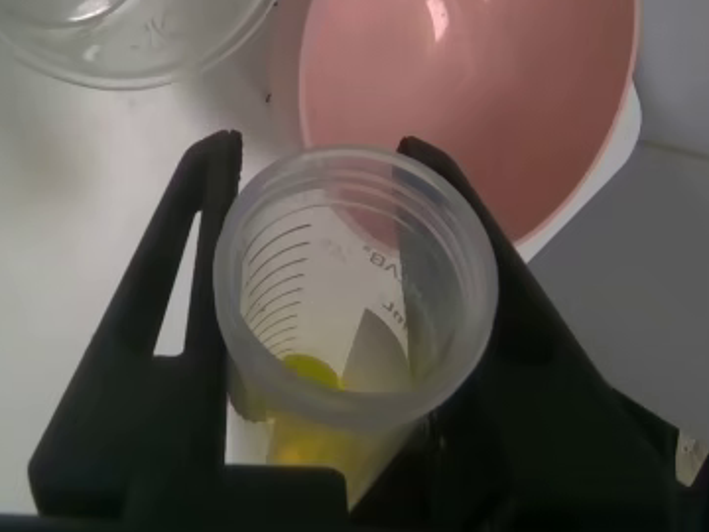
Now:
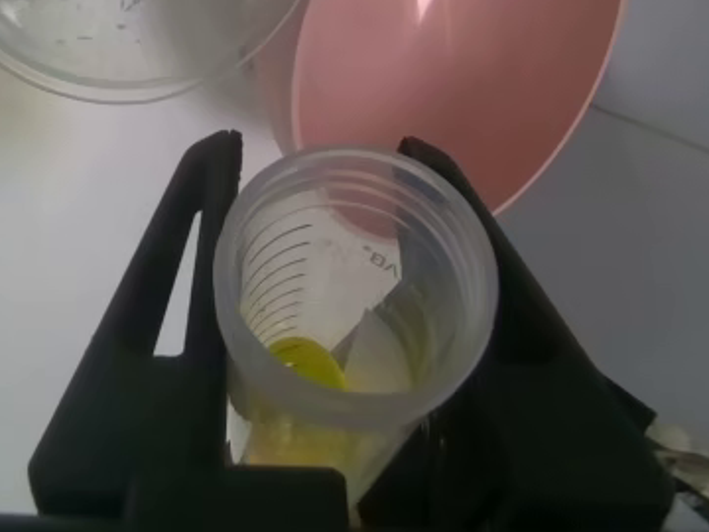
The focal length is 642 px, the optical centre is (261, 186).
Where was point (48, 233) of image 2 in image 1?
[89, 270]
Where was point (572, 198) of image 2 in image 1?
[635, 239]
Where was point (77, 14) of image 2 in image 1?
[109, 61]
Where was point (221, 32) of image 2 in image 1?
[244, 73]
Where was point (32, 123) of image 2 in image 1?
[72, 163]
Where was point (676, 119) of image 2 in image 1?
out of view
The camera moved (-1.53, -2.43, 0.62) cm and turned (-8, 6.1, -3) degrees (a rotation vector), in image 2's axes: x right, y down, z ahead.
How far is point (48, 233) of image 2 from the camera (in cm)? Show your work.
In image 1: (89, 270)
Lens distortion: small
Without the rotation = (89, 270) rotated by (8, -6.1, 3) degrees = (13, 170)
Shift in y = 170 - 233 = -63 px
Pixels from centre = 170 - 186 = -16 px
Depth = (focal length * move down - pixels from centre * move ahead) / shift = (642 * (-2.43) - (-16) * 0.62) / (-63) = (-1560.06 - (-9.92)) / (-63) = -1550.14 / (-63) = 24.6 cm
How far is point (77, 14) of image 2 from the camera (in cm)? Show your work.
In image 1: (109, 61)
Lens distortion: small
Without the rotation = (109, 61) rotated by (8, -6.1, 3) degrees = (37, -51)
Shift in y = -51 - 14 = -65 px
Pixels from centre = -51 - 186 = -237 px
Depth = (focal length * move down - pixels from centre * move ahead) / shift = (642 * (-2.43) - (-237) * 0.62) / (-65) = (-1560.06 - (-146.94)) / (-65) = -1413.12 / (-65) = 21.7 cm
